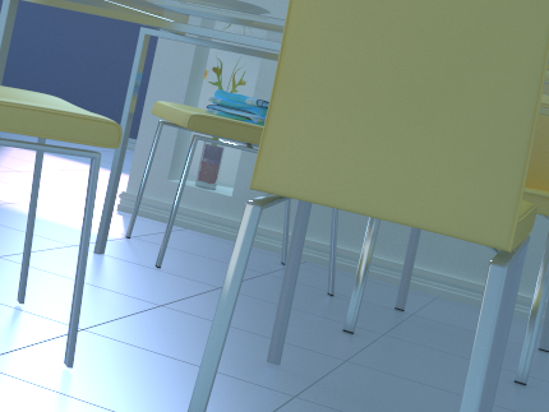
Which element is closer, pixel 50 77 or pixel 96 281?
pixel 96 281

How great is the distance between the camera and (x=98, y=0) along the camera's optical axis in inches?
86.2

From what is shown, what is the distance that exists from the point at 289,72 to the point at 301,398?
572mm

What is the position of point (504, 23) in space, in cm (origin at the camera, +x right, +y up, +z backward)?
(29, 23, -145)

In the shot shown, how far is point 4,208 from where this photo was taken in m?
3.07

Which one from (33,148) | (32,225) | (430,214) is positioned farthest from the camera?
(32,225)

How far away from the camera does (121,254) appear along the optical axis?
2777 millimetres

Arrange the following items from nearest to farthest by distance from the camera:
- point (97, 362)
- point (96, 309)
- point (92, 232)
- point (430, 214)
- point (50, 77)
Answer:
point (430, 214), point (97, 362), point (96, 309), point (92, 232), point (50, 77)

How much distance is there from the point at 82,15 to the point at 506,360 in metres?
3.98

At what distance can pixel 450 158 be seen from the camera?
1.51 meters

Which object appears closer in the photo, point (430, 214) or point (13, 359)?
point (430, 214)

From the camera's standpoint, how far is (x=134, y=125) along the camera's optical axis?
5905 mm

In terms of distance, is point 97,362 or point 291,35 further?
point 97,362

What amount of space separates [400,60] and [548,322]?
1414 millimetres

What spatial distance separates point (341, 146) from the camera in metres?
1.54

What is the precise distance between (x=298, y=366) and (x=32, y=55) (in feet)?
14.4

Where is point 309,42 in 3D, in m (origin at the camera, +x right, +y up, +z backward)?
(0.05, 0.22, -1.54)

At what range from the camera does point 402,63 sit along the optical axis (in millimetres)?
1497

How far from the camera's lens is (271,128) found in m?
1.58

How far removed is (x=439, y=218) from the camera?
4.96 ft

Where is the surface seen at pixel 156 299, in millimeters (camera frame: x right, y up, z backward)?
(-245, -192, -2351)

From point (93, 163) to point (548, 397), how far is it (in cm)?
110

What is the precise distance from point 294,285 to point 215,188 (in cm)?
154
